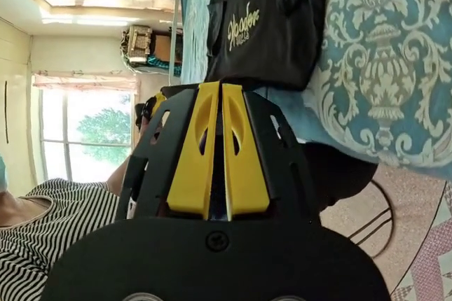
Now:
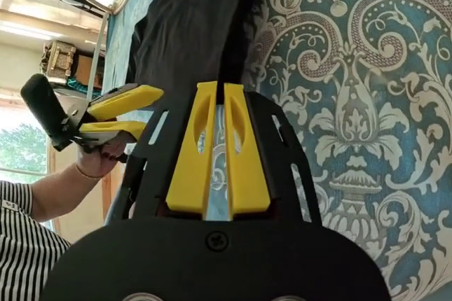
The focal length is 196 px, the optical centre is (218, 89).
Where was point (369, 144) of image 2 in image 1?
[385, 4]
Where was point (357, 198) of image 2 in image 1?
[386, 44]
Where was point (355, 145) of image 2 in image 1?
[377, 8]
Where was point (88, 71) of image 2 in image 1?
[168, 47]
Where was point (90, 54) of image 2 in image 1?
[166, 33]
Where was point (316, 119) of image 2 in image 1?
[350, 0]
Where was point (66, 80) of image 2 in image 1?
[146, 58]
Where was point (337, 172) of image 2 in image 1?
[369, 30]
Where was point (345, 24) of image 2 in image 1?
out of view
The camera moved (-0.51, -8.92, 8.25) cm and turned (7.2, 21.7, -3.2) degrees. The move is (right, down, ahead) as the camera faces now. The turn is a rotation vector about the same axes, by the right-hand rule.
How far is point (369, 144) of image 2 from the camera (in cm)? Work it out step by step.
Same point in image 1: (385, 4)
Lens distortion: too large to triangulate
Depth ≈ 10.8 cm
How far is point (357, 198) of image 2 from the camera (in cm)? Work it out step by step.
Same point in image 1: (386, 44)
Lens distortion: too large to triangulate
Depth ≈ 10.3 cm
